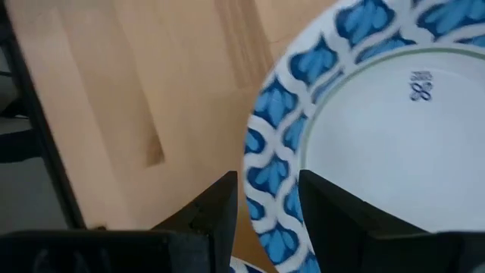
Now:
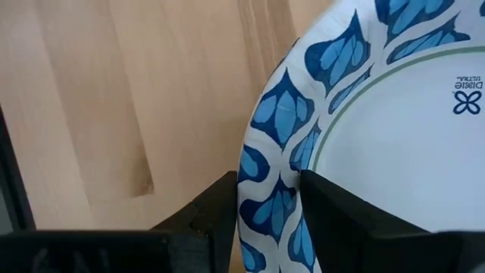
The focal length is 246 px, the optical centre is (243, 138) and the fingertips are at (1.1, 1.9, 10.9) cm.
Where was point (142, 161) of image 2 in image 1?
[154, 137]
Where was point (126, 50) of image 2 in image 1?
[135, 52]
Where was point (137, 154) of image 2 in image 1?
[150, 132]
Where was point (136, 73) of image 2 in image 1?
[144, 69]
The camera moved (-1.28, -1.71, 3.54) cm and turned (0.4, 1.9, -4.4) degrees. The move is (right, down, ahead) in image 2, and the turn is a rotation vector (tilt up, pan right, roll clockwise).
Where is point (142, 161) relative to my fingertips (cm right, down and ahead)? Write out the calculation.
In image 1: (154, 137)
Lens distortion: small
With the camera's turn undone = (154, 137) rotated by (-0.4, -1.9, 4.4) degrees = (145, 131)
Parallax in y = 131 - 161 = -30 px
Pixels from centre = 131 - 138 = -7 px
Depth = (focal length × move down - pixels from centre × move ahead) / parallax = (246 × (-1.71) - (-7) × 3.54) / (-30) = (-420.66 - (-24.78)) / (-30) = -395.88 / (-30) = 13.2 cm
Right of the camera = (x - centre x) × depth / focal length = (142 - 243) × 13.2 / 246 = -5.4 cm
Down from the camera = (y - centre y) × depth / focal length = (161 - 138) × 13.2 / 246 = 1.2 cm
From the fingertips = (right, down, depth) - fingertips = (-5.4, 1.2, 13.2) - (1.1, 1.9, 10.9) = (-6.5, -0.7, 2.3) cm
Between the fingers? no
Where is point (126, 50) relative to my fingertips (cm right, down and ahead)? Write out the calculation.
In image 1: (135, 52)
Lens distortion: small
With the camera's turn undone = (135, 52) rotated by (-0.4, -1.9, 4.4) degrees = (132, 44)
Parallax in x = 132 - 126 = 6 px, too small to triangulate
Depth ≈ 13.2 cm
Right of the camera = (x - centre x) × depth / focal length = (126 - 243) × 13.2 / 246 = -6.3 cm
Down from the camera = (y - centre y) × depth / focal length = (50 - 138) × 13.2 / 246 = -4.7 cm
From the fingertips = (right, down, depth) - fingertips = (-6.3, -4.7, 13.2) - (1.1, 1.9, 10.9) = (-7.4, -6.6, 2.3) cm
Between the fingers? no
